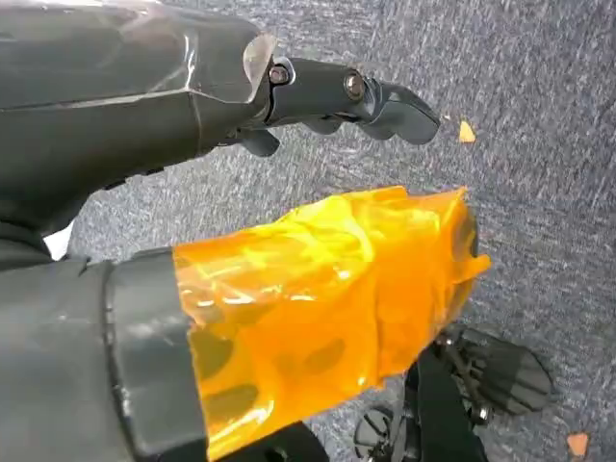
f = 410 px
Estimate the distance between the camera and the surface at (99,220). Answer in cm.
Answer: Approx. 120.3 cm
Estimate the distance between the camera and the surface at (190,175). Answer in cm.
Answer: Approx. 98.9 cm
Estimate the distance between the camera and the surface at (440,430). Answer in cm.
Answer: Approx. 32.1 cm
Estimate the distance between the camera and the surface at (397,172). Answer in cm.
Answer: Approx. 68.4 cm
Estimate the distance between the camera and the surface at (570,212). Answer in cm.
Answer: Approx. 52.9 cm
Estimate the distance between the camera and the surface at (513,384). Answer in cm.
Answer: Approx. 55.0 cm
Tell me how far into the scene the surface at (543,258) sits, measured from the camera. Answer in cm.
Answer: Approx. 54.6 cm
